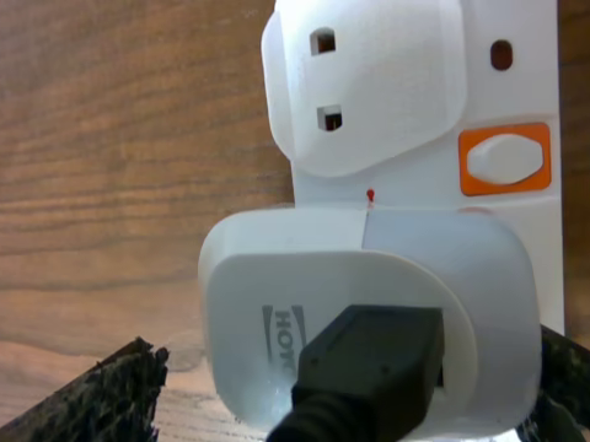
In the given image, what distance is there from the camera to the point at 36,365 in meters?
0.19

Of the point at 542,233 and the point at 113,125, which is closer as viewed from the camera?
the point at 542,233

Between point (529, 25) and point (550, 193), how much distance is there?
0.04m

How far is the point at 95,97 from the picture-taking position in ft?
0.52

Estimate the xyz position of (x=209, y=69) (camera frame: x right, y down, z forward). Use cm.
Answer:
(-2.9, -5.2, 13.9)

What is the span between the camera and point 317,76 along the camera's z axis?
9.6 cm

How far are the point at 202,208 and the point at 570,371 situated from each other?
120 millimetres

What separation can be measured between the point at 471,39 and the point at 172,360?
0.15 metres

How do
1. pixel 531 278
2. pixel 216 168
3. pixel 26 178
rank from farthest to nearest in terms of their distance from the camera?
pixel 26 178 → pixel 216 168 → pixel 531 278

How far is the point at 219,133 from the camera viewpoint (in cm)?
14.1

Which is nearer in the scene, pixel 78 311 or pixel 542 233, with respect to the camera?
pixel 542 233

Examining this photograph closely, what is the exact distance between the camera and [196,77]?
0.14 m

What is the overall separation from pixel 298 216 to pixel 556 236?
63mm

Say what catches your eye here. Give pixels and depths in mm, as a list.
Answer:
- orange-framed switch [503,161]: 89 mm
- socket [513,103]: 87 mm

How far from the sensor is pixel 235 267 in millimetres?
79

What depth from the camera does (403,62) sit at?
88 mm

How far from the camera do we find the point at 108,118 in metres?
0.16

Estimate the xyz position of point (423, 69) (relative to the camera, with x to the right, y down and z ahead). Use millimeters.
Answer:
(29, -34, 87)
